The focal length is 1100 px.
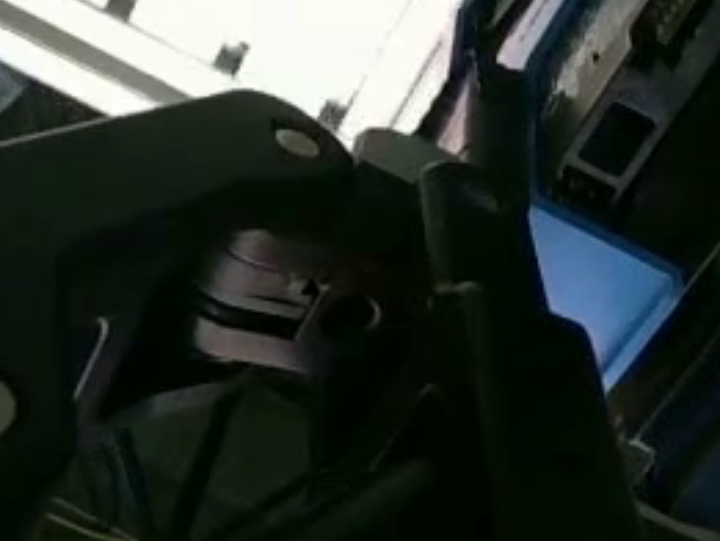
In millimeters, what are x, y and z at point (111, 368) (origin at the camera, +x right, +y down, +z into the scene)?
(-21, 8, 99)

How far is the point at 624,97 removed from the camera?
0.390 feet

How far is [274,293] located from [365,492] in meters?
0.030

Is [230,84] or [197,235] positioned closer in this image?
[197,235]

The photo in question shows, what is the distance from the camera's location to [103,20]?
385 millimetres

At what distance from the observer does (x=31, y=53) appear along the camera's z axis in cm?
39.4

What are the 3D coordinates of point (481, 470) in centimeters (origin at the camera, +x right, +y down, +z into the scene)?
(0.9, 1.4, 7.7)

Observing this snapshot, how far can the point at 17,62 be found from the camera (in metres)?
0.397

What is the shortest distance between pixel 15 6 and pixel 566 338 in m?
0.339

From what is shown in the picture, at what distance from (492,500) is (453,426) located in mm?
11

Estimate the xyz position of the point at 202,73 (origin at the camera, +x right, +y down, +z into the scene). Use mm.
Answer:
(-54, -69, 392)

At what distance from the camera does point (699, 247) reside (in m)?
0.122

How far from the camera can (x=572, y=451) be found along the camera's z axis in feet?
0.267

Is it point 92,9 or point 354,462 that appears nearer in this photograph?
point 354,462

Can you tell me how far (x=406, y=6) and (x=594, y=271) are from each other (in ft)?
0.866

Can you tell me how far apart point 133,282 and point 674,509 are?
6.4 centimetres

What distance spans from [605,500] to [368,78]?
0.318 m

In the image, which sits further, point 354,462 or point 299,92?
point 299,92

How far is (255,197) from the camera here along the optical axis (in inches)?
3.97

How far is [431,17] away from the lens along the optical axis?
1.211 feet

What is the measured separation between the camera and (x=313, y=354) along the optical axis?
4.30 inches
